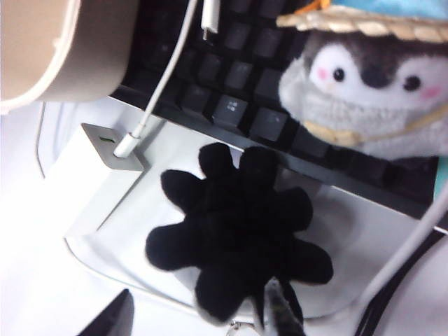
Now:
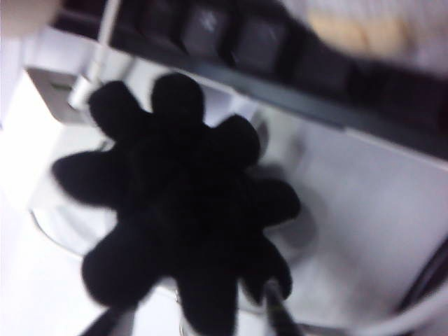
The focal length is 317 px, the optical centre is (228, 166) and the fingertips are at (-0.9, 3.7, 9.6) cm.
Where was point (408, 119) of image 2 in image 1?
[365, 179]
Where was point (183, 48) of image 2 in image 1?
[211, 121]
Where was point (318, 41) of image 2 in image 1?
[307, 129]
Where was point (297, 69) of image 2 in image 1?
[294, 142]
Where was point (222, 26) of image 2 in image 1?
[243, 111]
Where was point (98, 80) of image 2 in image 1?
[139, 137]
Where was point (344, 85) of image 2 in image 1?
[324, 155]
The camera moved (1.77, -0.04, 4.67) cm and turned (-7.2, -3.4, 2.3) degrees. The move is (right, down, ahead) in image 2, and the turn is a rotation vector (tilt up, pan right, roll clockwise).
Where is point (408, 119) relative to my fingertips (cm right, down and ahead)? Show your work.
In image 1: (365, 179)
Lens distortion: small
Without the rotation = (365, 179) rotated by (7.2, 3.4, -2.3) degrees = (388, 133)
Disparity in x = 388 - 408 = -20 px
Pixels from centre = 388 - 228 = 160 px
Depth = (focal length * move right - pixels from centre * move ahead) / disparity = (317 * 1.77 - 160 * 4.67) / (-20) = (561.09 - 747.2) / (-20) = -186.11 / (-20) = 9.3 cm
Right of the camera = (x - centre x) * depth / focal length = (408 - 228) * 9.3 / 317 = 5.3 cm
Down from the camera = (y - centre y) * depth / focal length = (119 - 166) * 9.3 / 317 = -1.4 cm
Offset = (right, down, depth) - fingertips = (5.3, -1.4, 9.3) - (-0.9, 3.7, 9.6) = (6.2, -5.1, -0.3) cm
If I closed now, would that point be between the fingertips? no
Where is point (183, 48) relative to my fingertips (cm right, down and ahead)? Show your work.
In image 1: (211, 121)
Lens distortion: small
Without the rotation = (211, 121) rotated by (7.2, 3.4, -2.3) degrees = (227, 80)
Disparity in x = 227 - 183 = 44 px
Pixels from centre = 227 - 228 = -1 px
Depth = (focal length * move right - pixels from centre * move ahead) / disparity = (317 * 1.77 - (-1) * 4.67) / 44 = (561.09 - (-4.67)) / 44 = 565.76 / 44 = 12.9 cm
Right of the camera = (x - centre x) * depth / focal length = (183 - 228) * 12.9 / 317 = -1.8 cm
Down from the camera = (y - centre y) * depth / focal length = (48 - 166) * 12.9 / 317 = -4.8 cm
Offset = (right, down, depth) - fingertips = (-1.8, -4.8, 12.9) - (-0.9, 3.7, 9.6) = (-0.9, -8.5, 3.3) cm
If I closed now, would that point be between the fingertips? no
